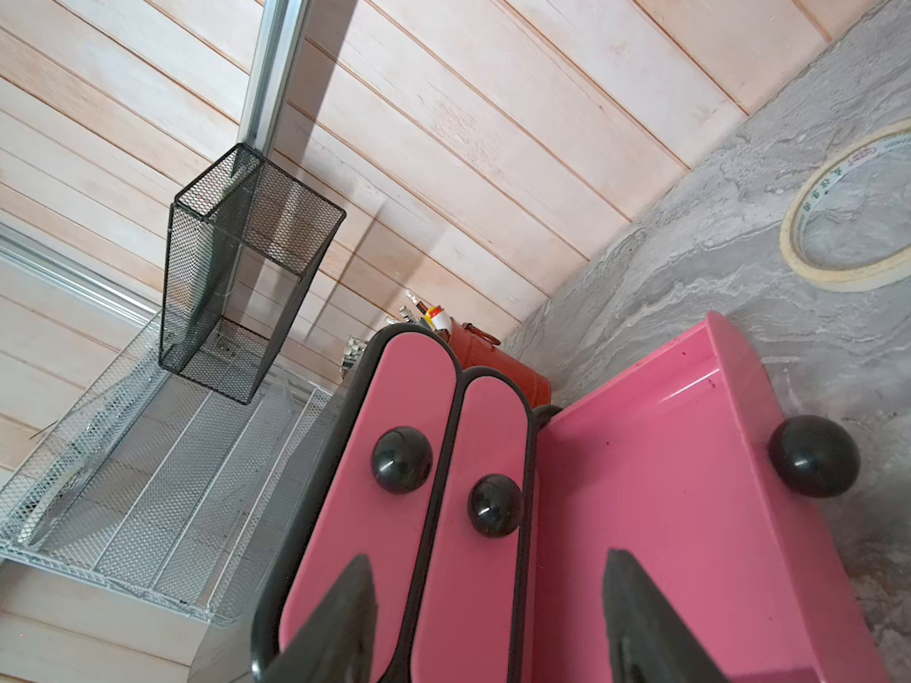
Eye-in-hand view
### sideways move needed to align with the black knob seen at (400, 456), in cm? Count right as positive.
-4.7

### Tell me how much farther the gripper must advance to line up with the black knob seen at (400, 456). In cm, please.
10.6

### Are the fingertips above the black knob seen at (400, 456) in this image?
no

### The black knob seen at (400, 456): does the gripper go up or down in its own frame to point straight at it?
down

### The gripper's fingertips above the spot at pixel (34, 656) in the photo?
yes

